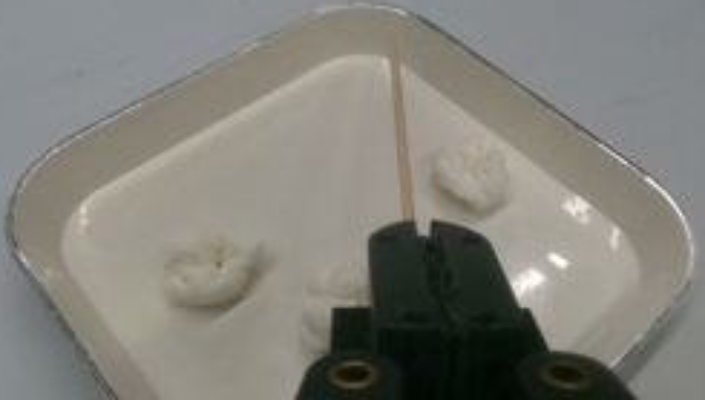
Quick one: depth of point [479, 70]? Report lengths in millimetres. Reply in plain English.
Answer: The estimated depth of point [479, 70] from the camera is 210 mm.
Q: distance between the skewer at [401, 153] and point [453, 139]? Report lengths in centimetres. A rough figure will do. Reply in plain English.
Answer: The segment joining the skewer at [401, 153] and point [453, 139] has a length of 2 cm.
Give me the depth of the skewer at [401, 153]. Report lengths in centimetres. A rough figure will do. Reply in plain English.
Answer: The skewer at [401, 153] has a depth from the camera of 21 cm.
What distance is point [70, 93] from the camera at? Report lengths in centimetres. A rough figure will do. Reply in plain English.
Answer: The z-distance from the camera to point [70, 93] is 22 cm.
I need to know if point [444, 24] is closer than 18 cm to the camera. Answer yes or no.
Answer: No.
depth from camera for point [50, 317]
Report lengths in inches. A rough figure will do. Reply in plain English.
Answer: Point [50, 317] lies at roughly 7 in from the camera.
